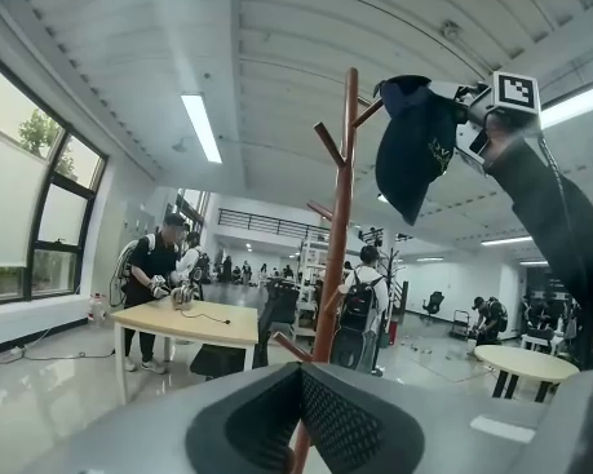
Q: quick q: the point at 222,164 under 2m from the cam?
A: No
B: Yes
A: A
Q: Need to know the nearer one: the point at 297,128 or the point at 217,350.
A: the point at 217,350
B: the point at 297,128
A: A
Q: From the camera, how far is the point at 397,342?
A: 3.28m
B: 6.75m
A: A
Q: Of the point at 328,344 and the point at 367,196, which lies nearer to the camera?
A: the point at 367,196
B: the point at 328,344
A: B
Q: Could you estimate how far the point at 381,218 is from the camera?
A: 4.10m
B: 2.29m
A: A
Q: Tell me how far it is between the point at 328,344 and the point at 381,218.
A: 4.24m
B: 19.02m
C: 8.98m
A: A
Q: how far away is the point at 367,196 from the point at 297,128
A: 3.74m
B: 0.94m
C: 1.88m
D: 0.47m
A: C
